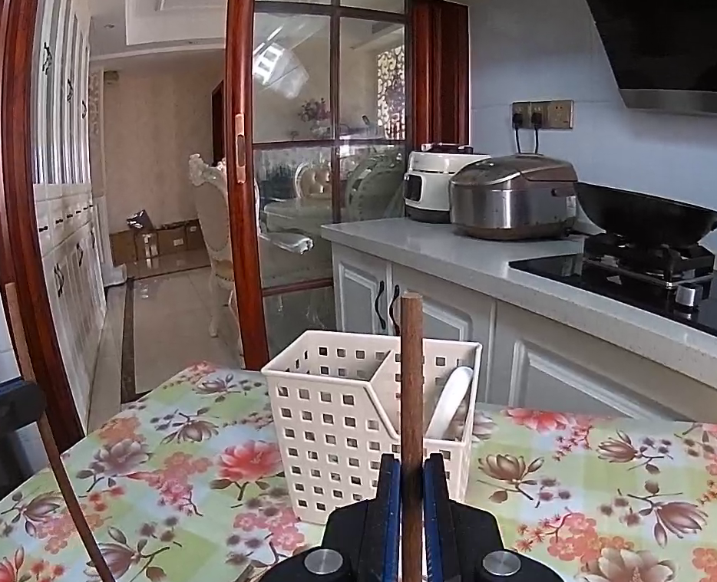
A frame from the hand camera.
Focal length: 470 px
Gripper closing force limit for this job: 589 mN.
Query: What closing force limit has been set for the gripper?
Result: 589 mN
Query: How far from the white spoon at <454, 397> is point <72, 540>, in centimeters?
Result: 38.0
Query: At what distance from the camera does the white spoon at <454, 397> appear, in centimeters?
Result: 35.2
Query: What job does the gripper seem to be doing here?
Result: Probably putting sticks into the basket, or taking them out.
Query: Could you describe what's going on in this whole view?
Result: This is a kitchen with a table in front, covered in a floral cloth and holding a cream perforated basket with something white inside. A gripper in the foreground holds a thin brown stick upright, and another brown stick shows at the left edge. Behind are a counter with cookers and a wok on a gas stove, and a wood-framed glass door leading to a dining area.
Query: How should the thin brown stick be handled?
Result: Grip it firmly and keep it upright so it doesn't slip or knock the basket over.
